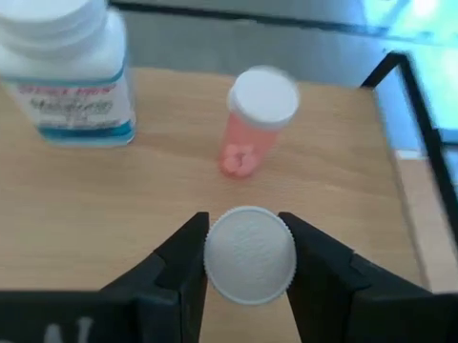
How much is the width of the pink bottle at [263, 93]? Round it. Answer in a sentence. The width across the pink bottle at [263, 93] works out to 1 inch.
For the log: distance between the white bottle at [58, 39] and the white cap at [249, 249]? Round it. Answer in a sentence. The segment joining the white bottle at [58, 39] and the white cap at [249, 249] has a length of 4 inches.
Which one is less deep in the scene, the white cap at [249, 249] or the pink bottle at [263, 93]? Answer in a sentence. Out of the white cap at [249, 249] and the pink bottle at [263, 93], closest to the camera is the white cap.
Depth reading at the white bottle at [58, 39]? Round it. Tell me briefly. The depth of the white bottle at [58, 39] is 4 inches.
